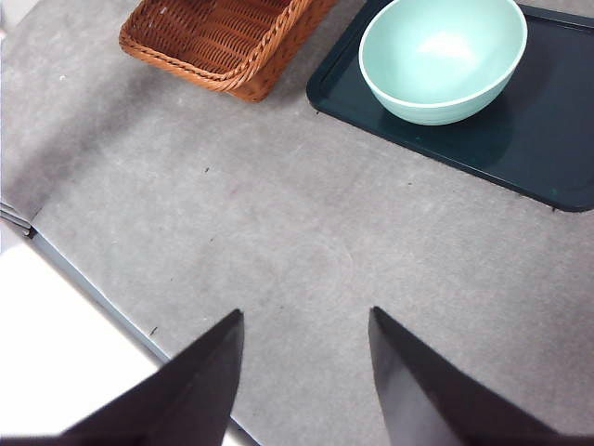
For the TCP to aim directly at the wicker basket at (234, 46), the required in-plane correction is 76 mm left and 84 mm up.
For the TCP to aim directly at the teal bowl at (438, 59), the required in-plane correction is 117 mm right and 71 mm up.
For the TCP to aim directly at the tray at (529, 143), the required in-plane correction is 171 mm right and 12 mm up.
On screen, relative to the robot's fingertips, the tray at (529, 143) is higher.
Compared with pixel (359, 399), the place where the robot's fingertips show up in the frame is higher.
